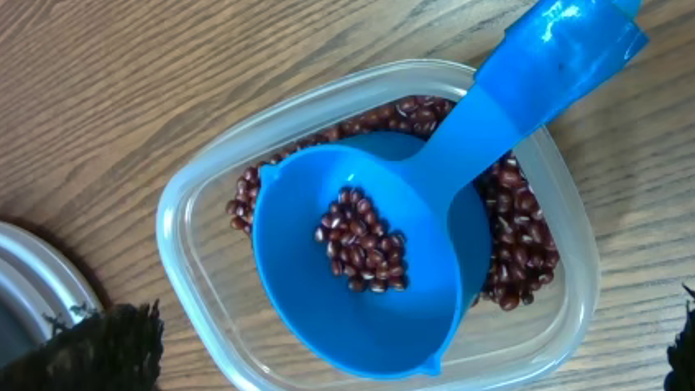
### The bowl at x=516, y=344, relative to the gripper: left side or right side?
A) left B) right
B

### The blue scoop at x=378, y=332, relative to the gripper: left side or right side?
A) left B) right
A

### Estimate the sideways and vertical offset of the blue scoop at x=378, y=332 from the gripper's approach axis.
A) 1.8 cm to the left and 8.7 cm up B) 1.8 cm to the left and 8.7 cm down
B

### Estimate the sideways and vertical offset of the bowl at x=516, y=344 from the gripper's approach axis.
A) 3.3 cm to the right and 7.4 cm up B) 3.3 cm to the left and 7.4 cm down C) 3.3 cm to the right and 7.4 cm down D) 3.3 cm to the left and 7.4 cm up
C

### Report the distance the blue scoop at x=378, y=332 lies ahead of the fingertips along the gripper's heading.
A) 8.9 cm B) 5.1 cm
A

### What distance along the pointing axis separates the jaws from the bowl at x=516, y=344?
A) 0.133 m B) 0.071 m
B

